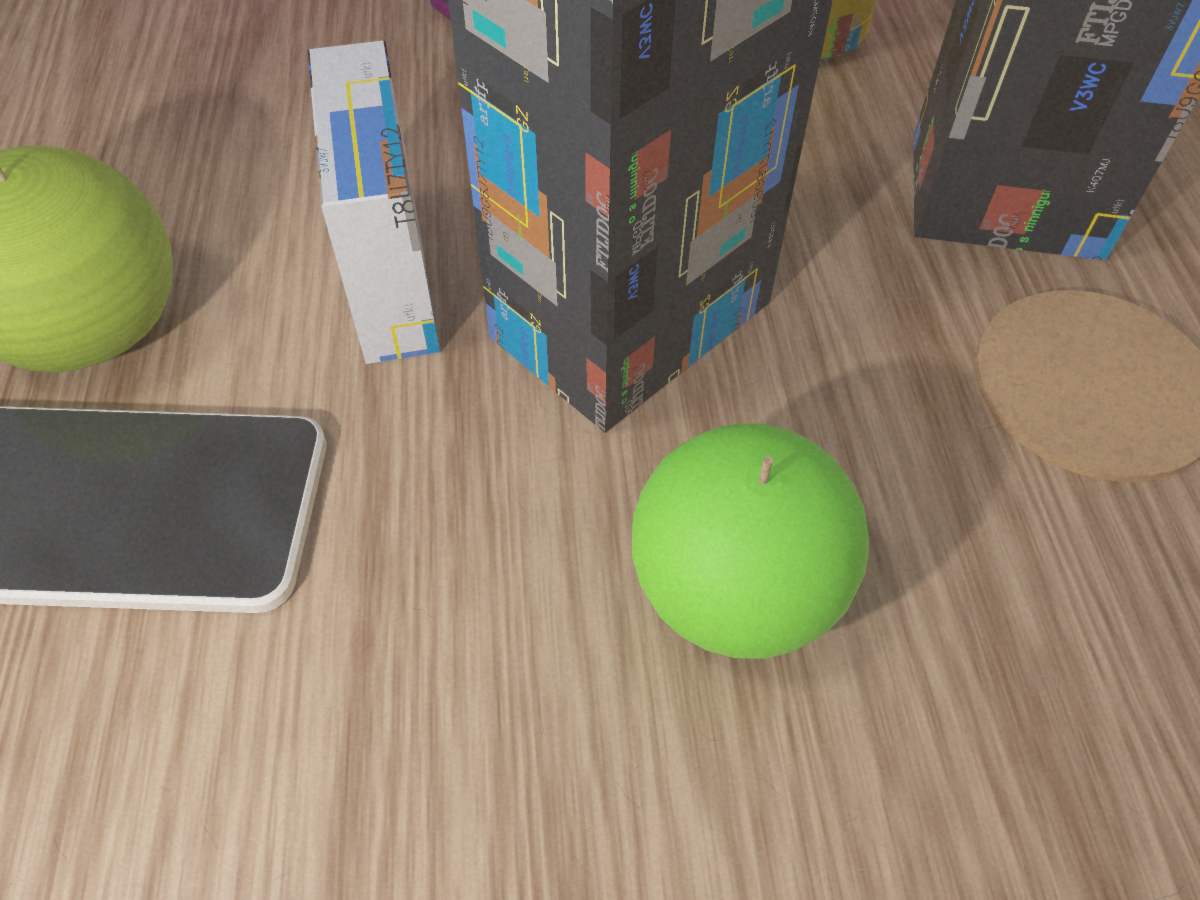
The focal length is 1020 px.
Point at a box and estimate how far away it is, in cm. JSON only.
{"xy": [370, 200], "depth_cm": 32.7}
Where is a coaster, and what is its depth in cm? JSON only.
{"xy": [1093, 385], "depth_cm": 38.1}
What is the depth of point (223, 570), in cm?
33.0
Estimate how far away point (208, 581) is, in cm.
32.8
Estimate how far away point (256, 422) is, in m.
0.364
